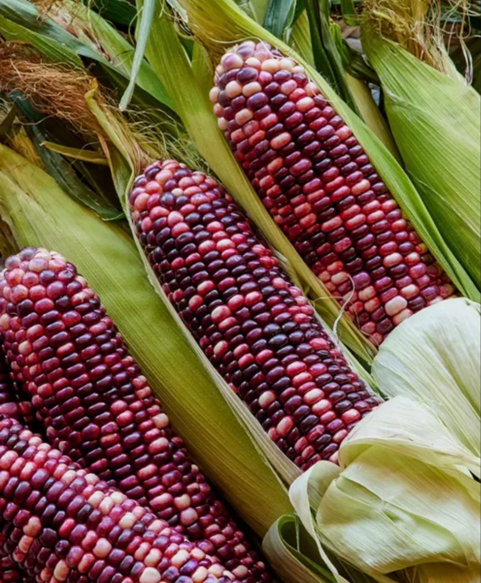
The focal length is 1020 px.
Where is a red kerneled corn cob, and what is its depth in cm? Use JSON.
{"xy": [246, 312], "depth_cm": 42.0}
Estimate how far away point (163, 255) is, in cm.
43.5
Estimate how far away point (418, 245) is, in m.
0.437
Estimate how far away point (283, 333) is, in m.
0.418
